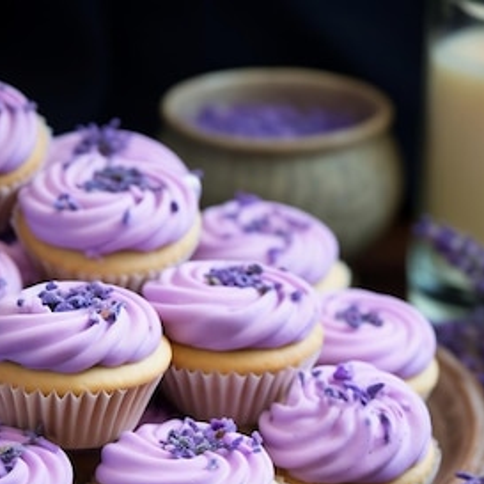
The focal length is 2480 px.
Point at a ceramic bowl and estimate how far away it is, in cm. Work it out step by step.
Location: (291, 153)
Edges: (162, 98), (401, 185)
Span in the image = sqrt((401 - 162)^2 + (185 - 98)^2) = 254 px
True span: about 11.3 cm
Distance = focal length * true span / span in the image = 2480 * 11.3 / 254 = 110.3 cm
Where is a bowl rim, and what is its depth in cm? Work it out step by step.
Location: (275, 78)
Edges: (160, 103), (394, 110)
Span in the image = sqrt((394 - 160)^2 + (110 - 103)^2) = 234 px
True span: about 10.7 cm
Distance = focal length * true span / span in the image = 2480 * 10.7 / 234 = 113.4 cm
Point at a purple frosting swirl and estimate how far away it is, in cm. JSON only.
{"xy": [71, 327], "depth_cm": 81.8}
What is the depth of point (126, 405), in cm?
83.7
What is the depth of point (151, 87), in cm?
122.3
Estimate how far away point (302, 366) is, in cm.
86.4
